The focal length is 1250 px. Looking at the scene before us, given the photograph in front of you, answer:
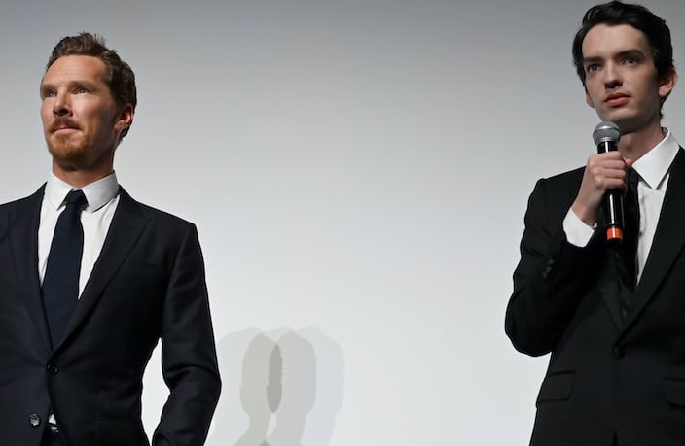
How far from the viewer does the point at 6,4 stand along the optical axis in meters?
3.73

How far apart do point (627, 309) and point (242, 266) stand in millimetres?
1487

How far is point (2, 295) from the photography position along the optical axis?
2.36 m

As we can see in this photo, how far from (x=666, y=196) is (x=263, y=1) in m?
1.67

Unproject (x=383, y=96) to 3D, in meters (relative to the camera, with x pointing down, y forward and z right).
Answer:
(-0.35, 3.47, 0.12)

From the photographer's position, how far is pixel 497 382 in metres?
3.23

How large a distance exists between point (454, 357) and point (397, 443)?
0.27 m

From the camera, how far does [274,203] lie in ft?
11.4

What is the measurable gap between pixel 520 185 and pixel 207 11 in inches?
41.2

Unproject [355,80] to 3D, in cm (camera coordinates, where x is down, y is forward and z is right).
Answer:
(-40, 349, 4)

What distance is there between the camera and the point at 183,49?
360 centimetres

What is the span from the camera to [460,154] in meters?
3.38

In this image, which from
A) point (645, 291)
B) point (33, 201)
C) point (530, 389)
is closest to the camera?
point (645, 291)

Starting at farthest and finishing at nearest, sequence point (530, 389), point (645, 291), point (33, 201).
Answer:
point (530, 389)
point (33, 201)
point (645, 291)

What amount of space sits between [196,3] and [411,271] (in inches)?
40.3

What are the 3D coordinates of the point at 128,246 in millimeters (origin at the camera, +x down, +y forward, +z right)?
(45, 2436, -416)

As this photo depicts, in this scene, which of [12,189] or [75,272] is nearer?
[75,272]

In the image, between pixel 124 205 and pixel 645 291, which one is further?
pixel 124 205

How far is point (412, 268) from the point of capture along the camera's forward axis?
3344 millimetres

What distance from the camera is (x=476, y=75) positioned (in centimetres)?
342

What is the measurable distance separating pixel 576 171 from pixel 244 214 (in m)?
1.30

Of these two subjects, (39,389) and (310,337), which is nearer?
(39,389)

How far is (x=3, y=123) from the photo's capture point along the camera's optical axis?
12.0ft
